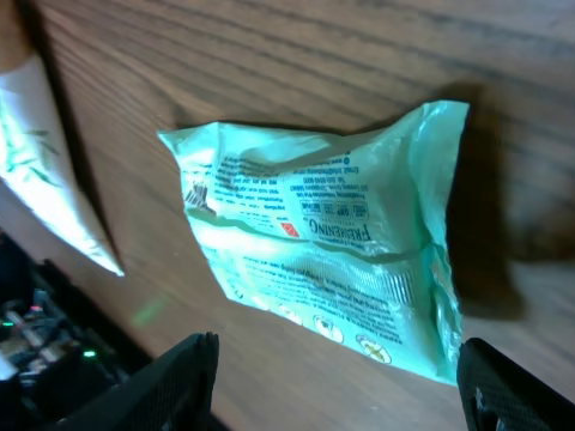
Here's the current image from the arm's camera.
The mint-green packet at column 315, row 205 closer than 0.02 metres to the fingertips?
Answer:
No
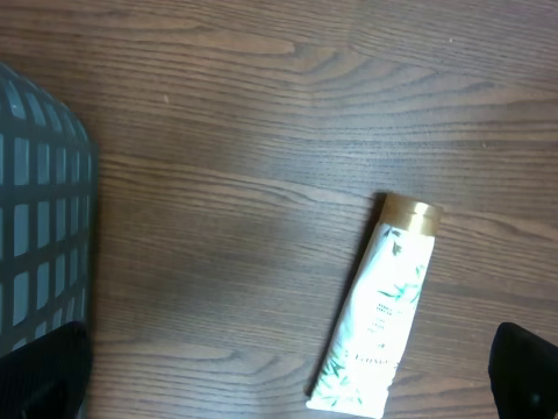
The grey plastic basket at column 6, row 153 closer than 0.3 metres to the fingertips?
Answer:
Yes
